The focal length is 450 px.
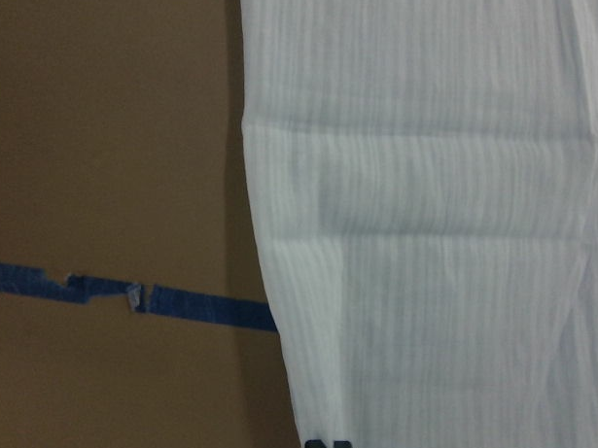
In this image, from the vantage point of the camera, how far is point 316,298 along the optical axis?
172 mm

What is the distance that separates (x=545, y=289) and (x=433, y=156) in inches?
2.92

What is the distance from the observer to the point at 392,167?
0.18 m

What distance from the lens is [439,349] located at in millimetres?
183

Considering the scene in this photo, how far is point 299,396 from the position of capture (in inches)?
6.29

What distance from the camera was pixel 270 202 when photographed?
175 millimetres

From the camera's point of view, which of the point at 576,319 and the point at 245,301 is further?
the point at 576,319

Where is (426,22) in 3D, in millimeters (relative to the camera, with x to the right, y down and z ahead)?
(54, -85, 191)

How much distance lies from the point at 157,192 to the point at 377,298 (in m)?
0.10

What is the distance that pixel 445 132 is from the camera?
0.19 m

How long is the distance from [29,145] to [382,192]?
0.13m

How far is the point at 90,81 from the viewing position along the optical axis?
0.552 feet

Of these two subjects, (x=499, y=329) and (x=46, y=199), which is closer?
(x=46, y=199)

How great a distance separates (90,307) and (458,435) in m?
0.15

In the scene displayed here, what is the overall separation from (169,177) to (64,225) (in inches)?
1.63

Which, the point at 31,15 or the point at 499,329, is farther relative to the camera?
the point at 499,329

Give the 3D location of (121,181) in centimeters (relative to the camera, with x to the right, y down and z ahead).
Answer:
(-6.6, -1.6, 16.8)

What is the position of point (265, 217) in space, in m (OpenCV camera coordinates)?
(-0.013, -0.003, 0.174)

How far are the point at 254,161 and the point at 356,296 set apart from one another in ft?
0.22

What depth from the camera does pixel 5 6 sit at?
0.542 ft

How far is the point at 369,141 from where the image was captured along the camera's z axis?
0.18 m
